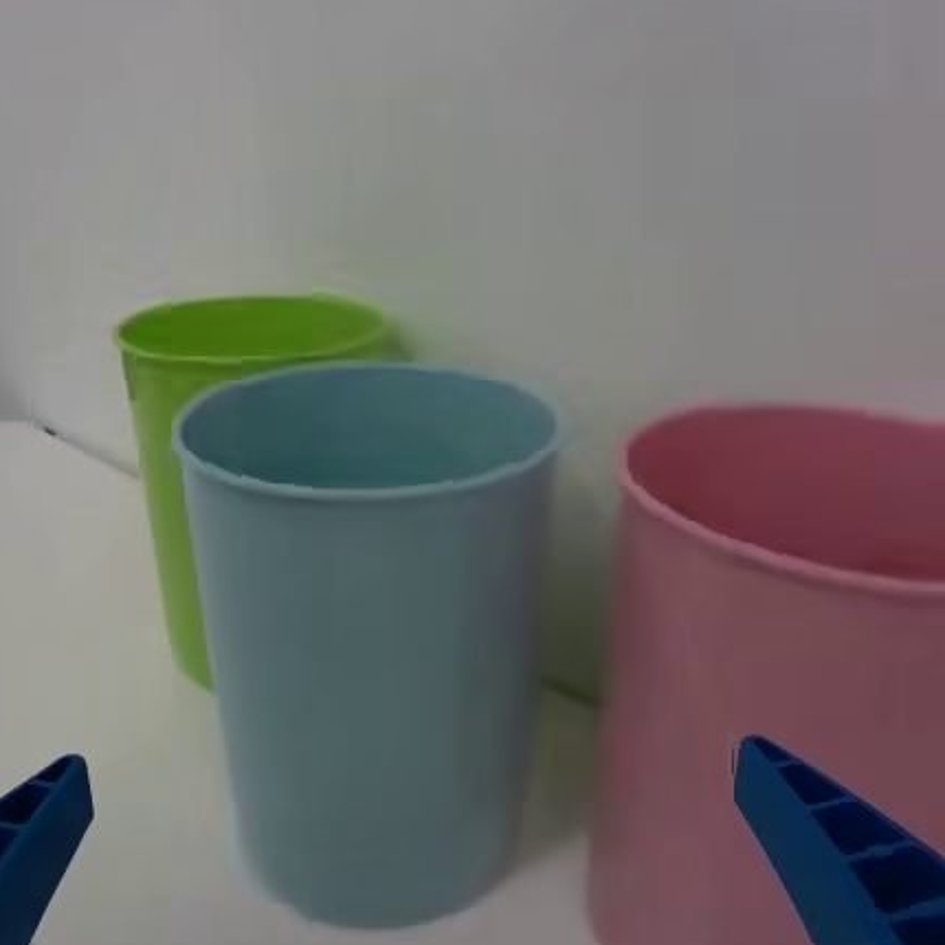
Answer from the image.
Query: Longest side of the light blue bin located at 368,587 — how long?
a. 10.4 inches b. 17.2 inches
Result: a. 10.4 inches
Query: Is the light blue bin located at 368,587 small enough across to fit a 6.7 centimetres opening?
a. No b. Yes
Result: a. No
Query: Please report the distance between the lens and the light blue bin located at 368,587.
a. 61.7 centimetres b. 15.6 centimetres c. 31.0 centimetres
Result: c. 31.0 centimetres
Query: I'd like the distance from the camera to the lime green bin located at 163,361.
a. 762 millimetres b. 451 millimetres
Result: b. 451 millimetres
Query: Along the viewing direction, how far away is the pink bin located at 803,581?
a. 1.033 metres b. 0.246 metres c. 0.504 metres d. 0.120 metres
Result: b. 0.246 metres
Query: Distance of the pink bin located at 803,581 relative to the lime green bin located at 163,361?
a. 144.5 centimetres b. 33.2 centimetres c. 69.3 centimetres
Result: b. 33.2 centimetres
